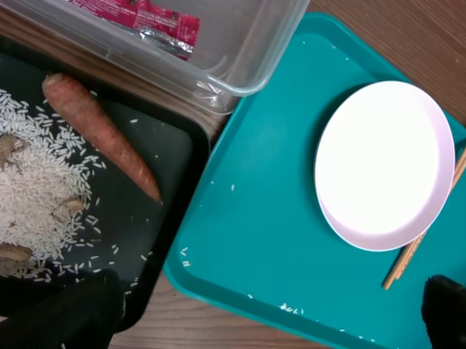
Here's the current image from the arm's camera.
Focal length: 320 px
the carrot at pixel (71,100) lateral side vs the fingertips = Left.
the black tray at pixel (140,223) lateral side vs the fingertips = Left.
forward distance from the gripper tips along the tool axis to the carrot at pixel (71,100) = 16.2 centimeters.
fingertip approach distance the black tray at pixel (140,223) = 16.5 centimeters.
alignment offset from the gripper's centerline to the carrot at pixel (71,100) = 15.1 centimeters to the left; 2.0 centimeters up.
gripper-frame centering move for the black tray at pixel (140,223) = 12.1 centimeters to the left; 9.1 centimeters down.
